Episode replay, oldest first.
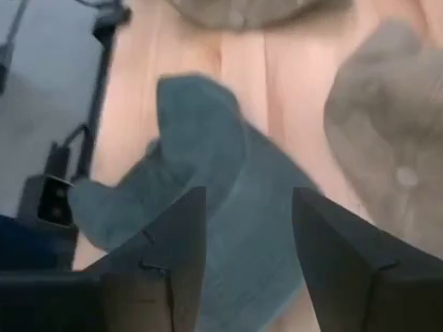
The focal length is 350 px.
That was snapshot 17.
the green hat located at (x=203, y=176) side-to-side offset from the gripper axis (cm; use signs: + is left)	2
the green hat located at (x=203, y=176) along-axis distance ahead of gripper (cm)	13
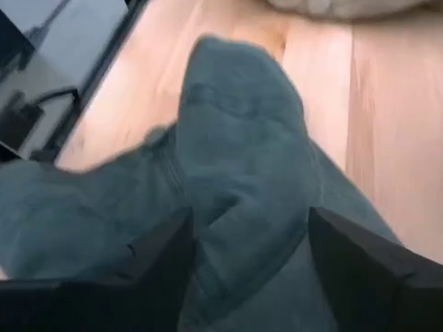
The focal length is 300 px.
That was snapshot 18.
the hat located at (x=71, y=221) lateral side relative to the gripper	left
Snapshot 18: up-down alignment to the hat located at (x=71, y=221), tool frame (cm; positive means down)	1
